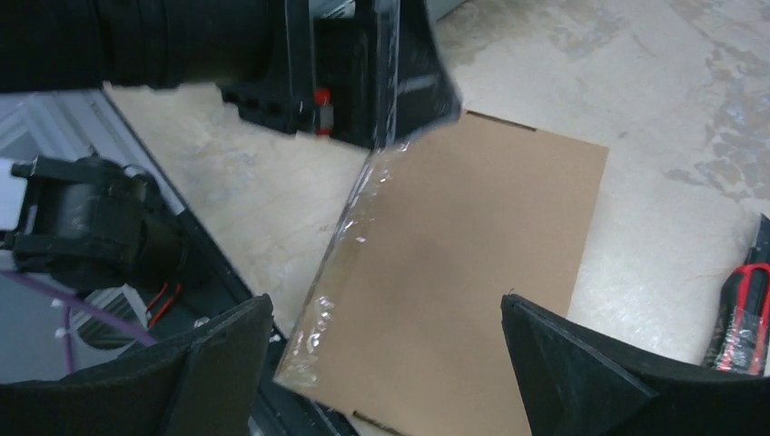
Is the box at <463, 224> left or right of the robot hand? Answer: right
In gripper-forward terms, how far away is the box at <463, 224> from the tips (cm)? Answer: 13
